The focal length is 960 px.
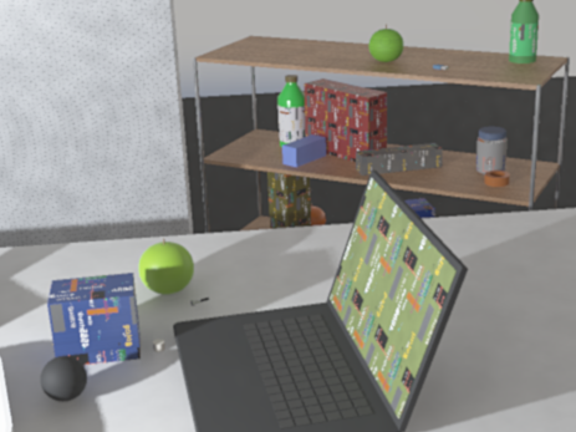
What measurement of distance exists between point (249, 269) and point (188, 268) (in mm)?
132

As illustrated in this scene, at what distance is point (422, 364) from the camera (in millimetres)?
1070

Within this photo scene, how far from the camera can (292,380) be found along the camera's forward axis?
120.0 centimetres

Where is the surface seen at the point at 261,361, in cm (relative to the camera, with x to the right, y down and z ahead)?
(-3.4, 19.0, 124.5)

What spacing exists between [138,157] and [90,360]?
1.088 metres

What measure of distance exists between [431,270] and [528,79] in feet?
2.877

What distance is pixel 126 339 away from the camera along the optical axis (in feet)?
4.185

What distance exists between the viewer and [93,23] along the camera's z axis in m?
2.188

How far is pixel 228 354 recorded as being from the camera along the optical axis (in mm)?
1269

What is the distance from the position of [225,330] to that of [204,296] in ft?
0.455

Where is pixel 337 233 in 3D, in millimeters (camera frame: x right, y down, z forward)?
(87, 30, 1670)

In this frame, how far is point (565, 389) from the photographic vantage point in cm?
117.7

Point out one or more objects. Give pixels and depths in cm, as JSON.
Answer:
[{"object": "ball", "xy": [64, 379], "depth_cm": 116.9}, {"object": "laptop", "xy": [327, 347], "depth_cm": 127.1}, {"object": "box", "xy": [95, 318], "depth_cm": 125.8}]

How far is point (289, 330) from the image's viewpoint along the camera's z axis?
1.321m

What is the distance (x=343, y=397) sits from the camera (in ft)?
3.793
